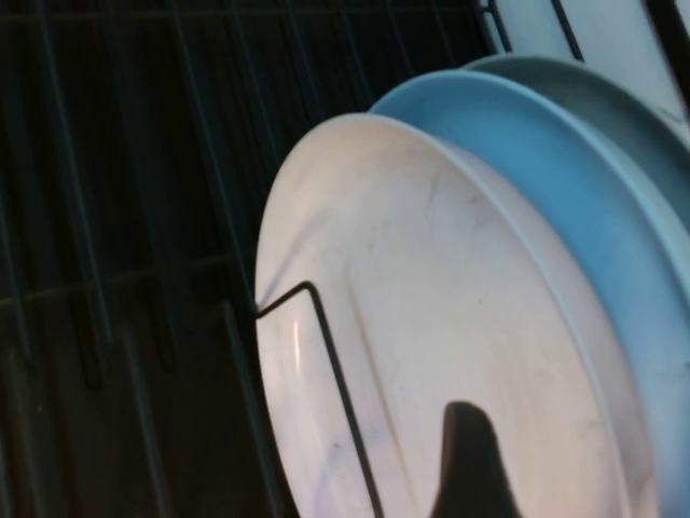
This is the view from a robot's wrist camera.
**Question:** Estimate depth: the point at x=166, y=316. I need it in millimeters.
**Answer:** 324mm, roughly.

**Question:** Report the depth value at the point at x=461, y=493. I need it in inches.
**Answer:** Maybe 3.3in.

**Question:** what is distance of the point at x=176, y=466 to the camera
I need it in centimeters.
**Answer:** 30.5cm or so.

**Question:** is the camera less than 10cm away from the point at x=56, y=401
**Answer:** no

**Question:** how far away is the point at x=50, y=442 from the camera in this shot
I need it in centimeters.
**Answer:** Estimated at 28.9cm.

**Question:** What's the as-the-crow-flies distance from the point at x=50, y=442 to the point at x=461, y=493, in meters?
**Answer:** 0.254m

